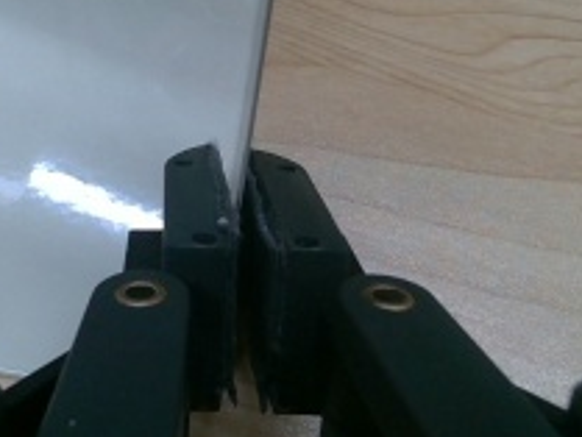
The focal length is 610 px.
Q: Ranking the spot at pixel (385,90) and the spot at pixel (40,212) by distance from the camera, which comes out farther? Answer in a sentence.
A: Of the spot at pixel (385,90) and the spot at pixel (40,212), the camera is farther from the spot at pixel (385,90).
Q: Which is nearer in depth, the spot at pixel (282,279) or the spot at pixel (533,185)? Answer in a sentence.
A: The nearer to the camera, of the spot at pixel (282,279) and the spot at pixel (533,185), is the spot at pixel (282,279).
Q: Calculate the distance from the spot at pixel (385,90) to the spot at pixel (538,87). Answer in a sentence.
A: From the spot at pixel (385,90) to the spot at pixel (538,87) it is 3.4 cm.
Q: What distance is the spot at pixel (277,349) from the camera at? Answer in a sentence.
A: The spot at pixel (277,349) sits 7.6 cm from the camera.
